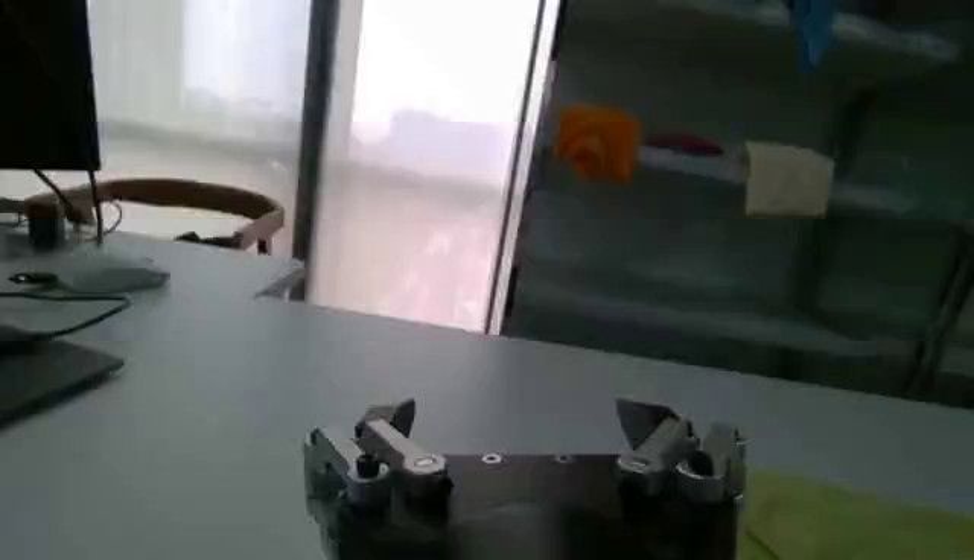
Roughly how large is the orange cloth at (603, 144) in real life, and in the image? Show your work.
Actual size ~ 18.0 cm
Edge pixels: (557, 137), (636, 149)
Size in the image = sqrt((636 - 557)**2 + (149 - 137)**2) = 80 px
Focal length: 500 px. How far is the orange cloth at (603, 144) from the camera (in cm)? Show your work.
Distance from the camera = focal length * actual size / size in the image = 500 * 18.0 / 80 = 112.5 cm
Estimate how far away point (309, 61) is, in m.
1.651
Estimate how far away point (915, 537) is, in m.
0.371
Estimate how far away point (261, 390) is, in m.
0.416
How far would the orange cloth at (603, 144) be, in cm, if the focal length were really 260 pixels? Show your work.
Distance from the camera = focal length * actual size / size in the image = 260 * 18.0 / 80 = 58.5 cm
